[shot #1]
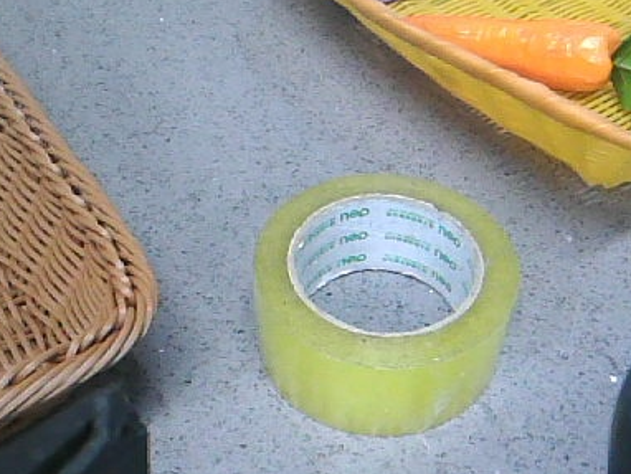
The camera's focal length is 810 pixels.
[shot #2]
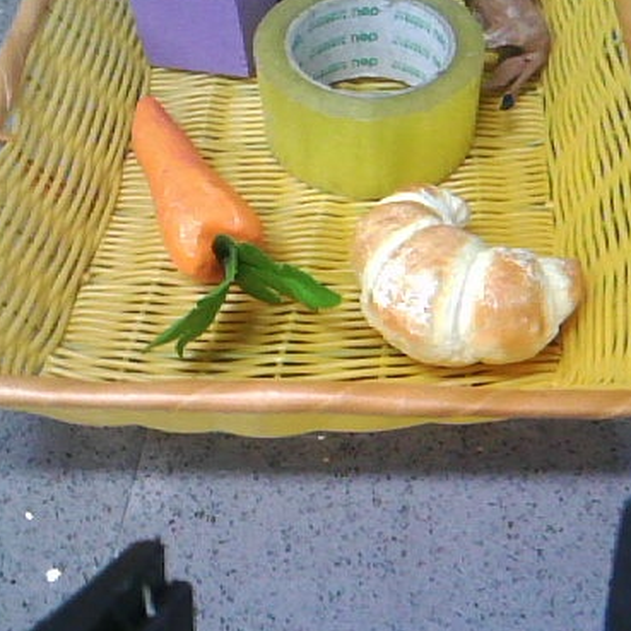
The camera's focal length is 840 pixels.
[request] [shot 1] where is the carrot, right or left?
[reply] right
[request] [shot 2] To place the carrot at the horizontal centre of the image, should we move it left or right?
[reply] right
